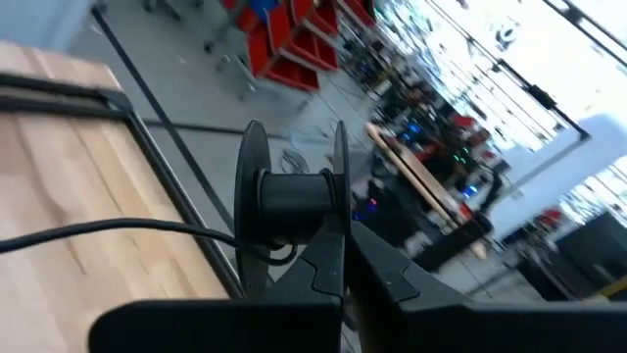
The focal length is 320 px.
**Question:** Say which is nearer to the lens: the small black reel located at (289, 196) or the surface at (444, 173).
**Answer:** The small black reel located at (289, 196)

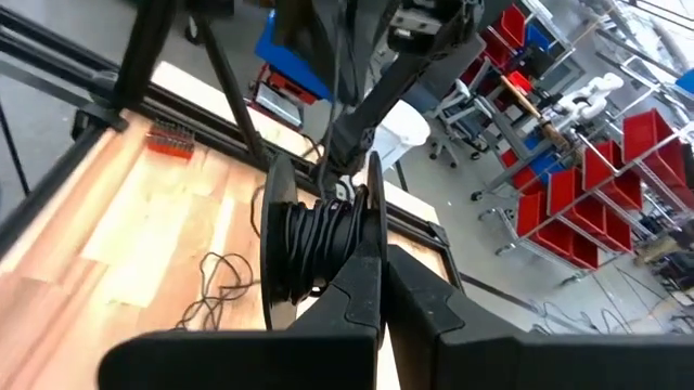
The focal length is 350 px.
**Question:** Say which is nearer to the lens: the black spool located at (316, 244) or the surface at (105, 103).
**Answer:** The black spool located at (316, 244)

